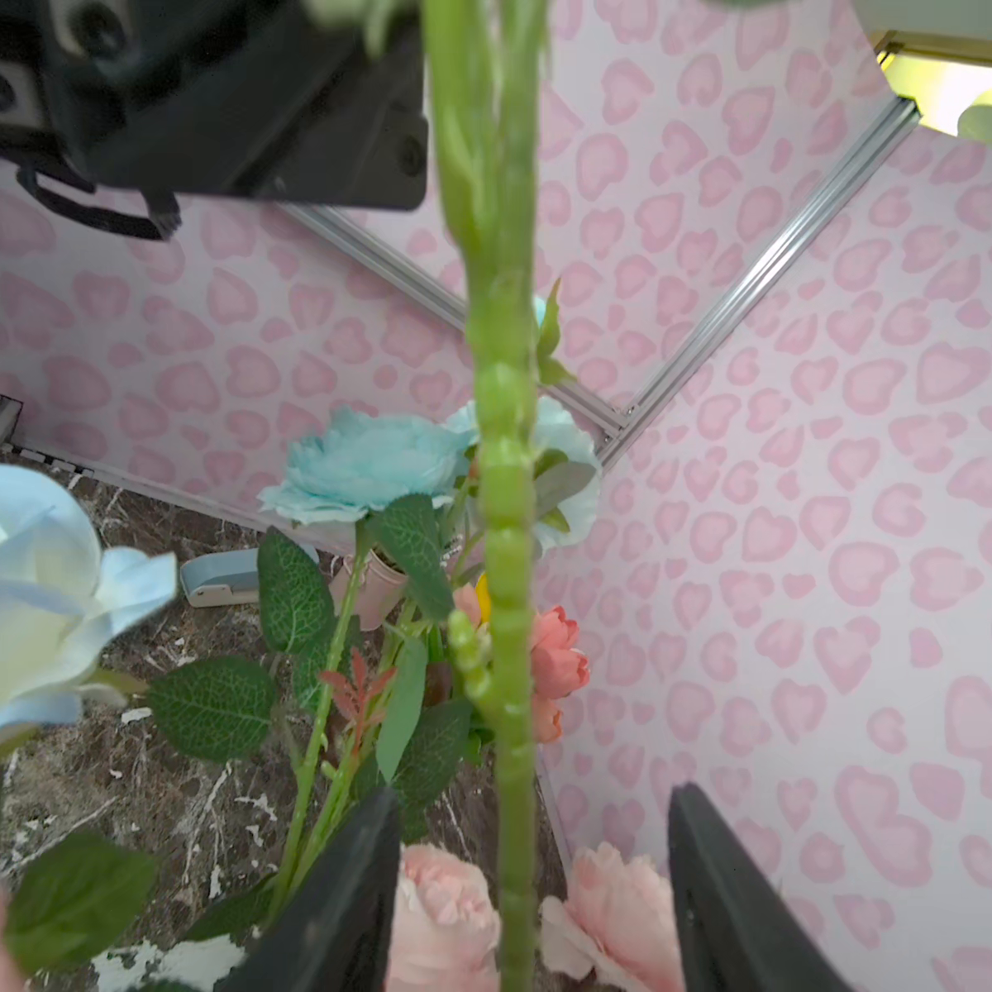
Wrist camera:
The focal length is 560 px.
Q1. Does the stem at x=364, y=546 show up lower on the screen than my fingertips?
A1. No

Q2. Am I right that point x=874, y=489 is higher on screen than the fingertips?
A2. Yes

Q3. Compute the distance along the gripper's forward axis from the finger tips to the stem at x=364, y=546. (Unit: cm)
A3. 10.1cm

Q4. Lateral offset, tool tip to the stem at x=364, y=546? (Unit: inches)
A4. Left by 2.3in

